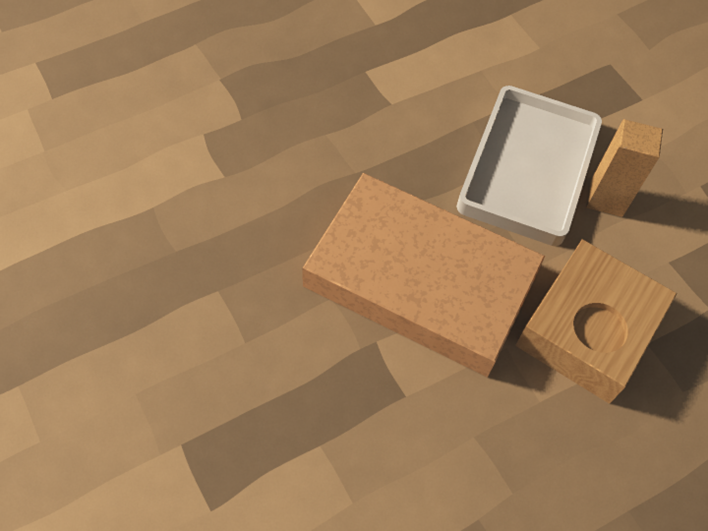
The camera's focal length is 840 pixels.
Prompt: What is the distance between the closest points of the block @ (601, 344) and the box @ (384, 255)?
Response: 6 millimeters

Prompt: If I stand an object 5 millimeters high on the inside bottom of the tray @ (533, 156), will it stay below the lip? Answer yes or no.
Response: yes

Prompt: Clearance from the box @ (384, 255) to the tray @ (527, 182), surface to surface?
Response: 16 millimeters

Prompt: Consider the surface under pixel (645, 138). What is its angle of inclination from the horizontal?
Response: 0°

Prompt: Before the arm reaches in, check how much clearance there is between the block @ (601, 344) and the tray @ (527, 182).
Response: 11 millimeters

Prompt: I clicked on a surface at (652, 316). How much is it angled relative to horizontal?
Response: 0°

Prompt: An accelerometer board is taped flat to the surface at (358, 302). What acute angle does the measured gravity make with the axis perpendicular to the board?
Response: 90°

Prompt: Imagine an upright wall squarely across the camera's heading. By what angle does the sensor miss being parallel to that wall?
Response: 61°

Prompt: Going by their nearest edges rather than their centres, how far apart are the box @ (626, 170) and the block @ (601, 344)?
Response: 37 millimeters

